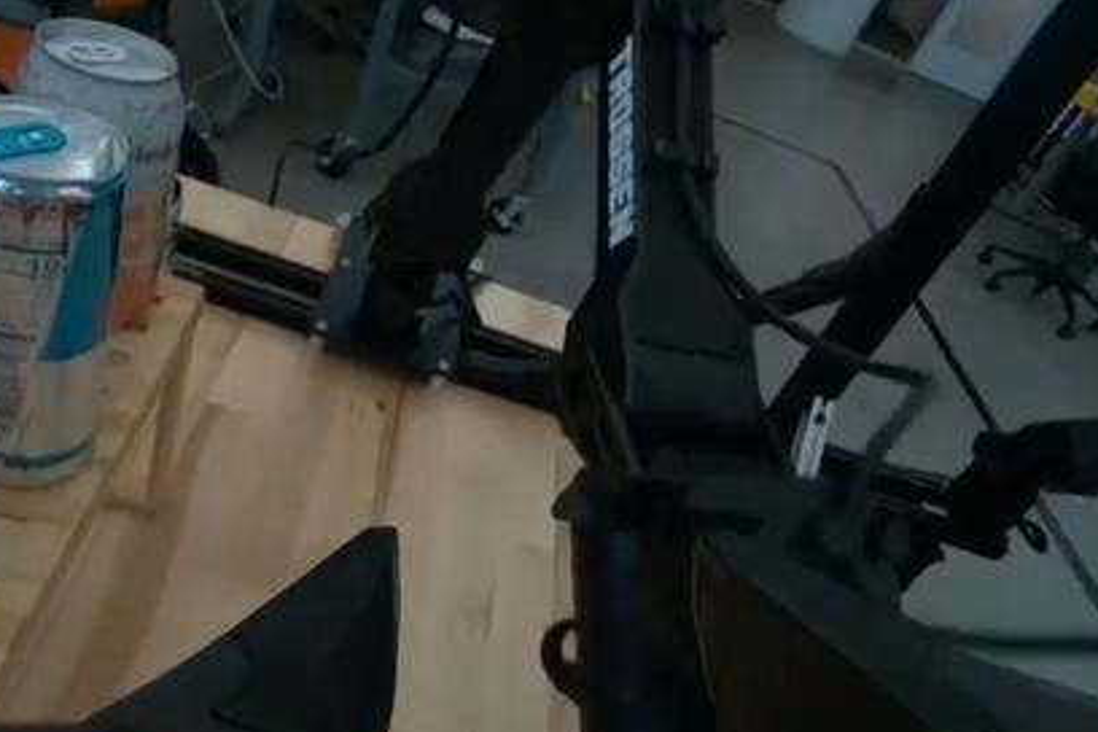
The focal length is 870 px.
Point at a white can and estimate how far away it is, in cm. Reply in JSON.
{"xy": [98, 68], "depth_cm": 33.6}
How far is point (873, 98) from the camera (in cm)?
565.7
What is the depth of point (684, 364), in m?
0.329
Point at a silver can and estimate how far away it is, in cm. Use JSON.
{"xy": [33, 149], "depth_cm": 26.2}
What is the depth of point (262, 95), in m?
3.116
